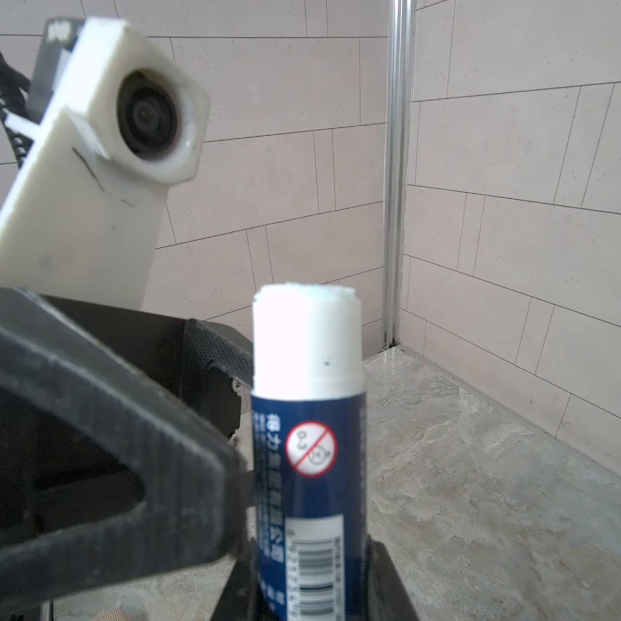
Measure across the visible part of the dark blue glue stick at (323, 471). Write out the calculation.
True span: about 2.1 cm
Edges: (256, 471), (364, 471)
Span in the image = 364 - 256 = 108 px
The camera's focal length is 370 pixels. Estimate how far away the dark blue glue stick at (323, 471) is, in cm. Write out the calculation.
Distance = focal length * true span / span in the image = 370 * 2.1 / 108 = 7.2 cm
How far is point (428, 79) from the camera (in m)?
0.637
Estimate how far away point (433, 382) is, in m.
0.747
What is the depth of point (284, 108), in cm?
61.0
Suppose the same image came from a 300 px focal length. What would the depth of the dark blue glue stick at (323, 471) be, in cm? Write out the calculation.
Distance = focal length * true span / span in the image = 300 * 2.1 / 108 = 5.8 cm
